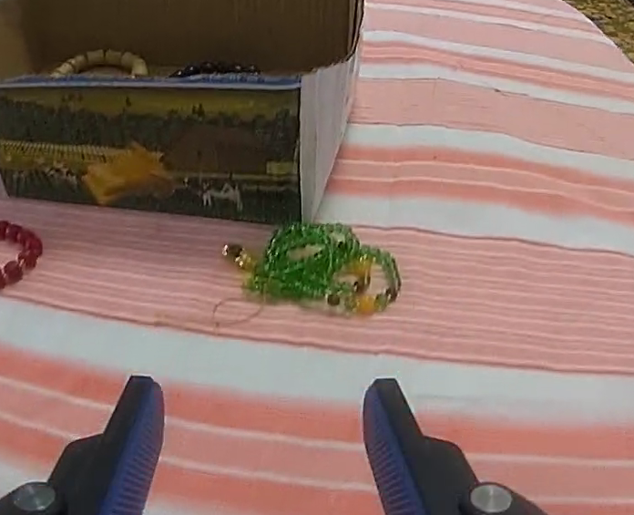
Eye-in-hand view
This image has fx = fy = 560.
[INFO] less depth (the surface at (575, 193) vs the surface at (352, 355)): the surface at (352, 355)
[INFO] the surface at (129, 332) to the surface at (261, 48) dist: 27 cm
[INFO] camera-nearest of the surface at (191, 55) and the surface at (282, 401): the surface at (282, 401)
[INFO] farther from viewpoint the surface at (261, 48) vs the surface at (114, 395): the surface at (261, 48)
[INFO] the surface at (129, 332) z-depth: 24 cm
